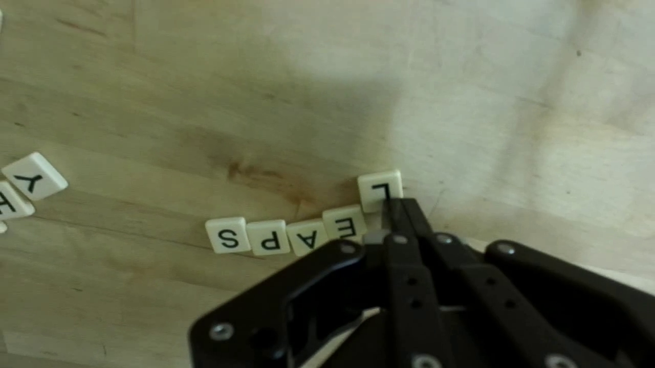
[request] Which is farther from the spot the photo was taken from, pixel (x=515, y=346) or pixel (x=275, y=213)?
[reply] pixel (x=275, y=213)
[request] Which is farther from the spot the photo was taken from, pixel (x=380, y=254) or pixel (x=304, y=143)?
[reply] pixel (x=304, y=143)
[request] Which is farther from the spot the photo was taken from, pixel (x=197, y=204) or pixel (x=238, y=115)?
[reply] pixel (x=197, y=204)
